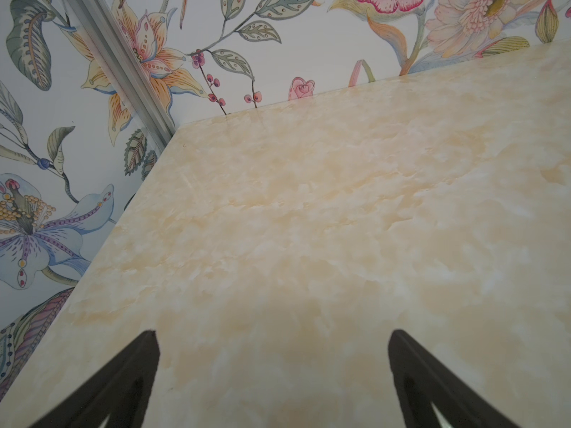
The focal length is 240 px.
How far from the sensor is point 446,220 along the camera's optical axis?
0.692ft

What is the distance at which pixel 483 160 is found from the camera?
0.247 meters

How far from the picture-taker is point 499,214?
20.5 cm

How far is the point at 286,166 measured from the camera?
1.013ft

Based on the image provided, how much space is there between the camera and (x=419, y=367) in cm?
8.0

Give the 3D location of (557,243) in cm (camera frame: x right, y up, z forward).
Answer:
(19.4, -1.9, 18.1)

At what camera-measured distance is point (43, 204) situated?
26.7 cm

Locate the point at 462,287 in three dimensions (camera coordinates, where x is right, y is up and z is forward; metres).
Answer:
(0.123, -0.048, 0.175)

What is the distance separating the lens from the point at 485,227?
20.0 centimetres

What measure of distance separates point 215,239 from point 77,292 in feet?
0.501

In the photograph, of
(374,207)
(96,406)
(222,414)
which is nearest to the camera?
(96,406)

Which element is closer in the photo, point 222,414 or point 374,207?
point 222,414

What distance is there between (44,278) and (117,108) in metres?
0.259

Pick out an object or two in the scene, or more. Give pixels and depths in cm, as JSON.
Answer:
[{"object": "bare table", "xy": [306, 222], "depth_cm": 24.2}]

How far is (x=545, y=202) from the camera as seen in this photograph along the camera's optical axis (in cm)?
20.4

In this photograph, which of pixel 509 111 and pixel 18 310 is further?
pixel 509 111

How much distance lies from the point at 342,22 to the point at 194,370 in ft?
1.424

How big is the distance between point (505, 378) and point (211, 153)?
375 mm
